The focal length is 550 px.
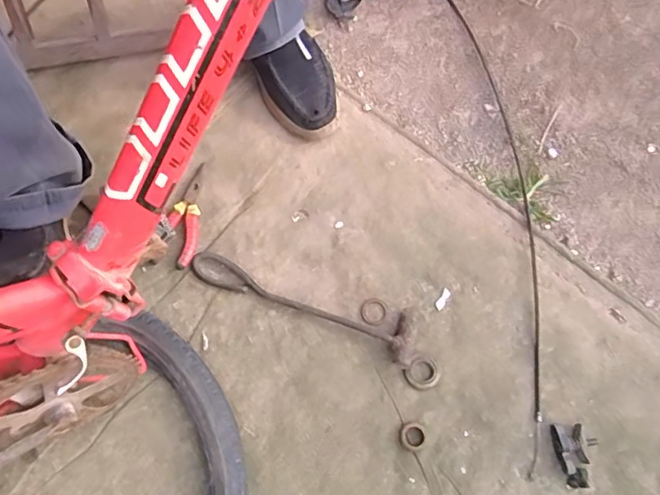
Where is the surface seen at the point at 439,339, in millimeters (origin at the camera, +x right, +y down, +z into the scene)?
(136, 115, 695)

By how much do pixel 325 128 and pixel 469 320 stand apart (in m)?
0.320

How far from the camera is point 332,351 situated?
2.241 ft

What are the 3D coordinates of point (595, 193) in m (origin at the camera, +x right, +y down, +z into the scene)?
(0.366, -0.074, 0.778)

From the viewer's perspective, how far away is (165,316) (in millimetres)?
687

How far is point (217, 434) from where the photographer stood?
611 mm

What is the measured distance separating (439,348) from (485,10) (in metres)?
0.550

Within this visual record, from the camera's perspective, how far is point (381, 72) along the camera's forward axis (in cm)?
84.2

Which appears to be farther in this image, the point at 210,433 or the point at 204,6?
the point at 210,433

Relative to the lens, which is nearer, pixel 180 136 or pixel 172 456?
pixel 180 136

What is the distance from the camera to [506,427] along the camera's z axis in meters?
0.657

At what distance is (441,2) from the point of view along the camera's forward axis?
887 millimetres

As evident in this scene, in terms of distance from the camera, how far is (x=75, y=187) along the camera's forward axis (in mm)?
620

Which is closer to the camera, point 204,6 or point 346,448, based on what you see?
point 204,6

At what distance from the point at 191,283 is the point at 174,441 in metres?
0.192

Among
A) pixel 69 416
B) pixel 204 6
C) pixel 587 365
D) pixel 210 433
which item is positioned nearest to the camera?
pixel 204 6

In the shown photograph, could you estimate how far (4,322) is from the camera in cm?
43.9

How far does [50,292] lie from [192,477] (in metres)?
0.294

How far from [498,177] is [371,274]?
0.780ft

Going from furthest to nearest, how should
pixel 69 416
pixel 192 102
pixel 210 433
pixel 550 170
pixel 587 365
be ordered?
pixel 550 170
pixel 587 365
pixel 210 433
pixel 69 416
pixel 192 102

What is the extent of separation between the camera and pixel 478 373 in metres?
0.680

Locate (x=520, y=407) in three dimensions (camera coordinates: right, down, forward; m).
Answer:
(0.226, 0.190, 0.665)

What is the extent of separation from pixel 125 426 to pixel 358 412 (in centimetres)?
27.6
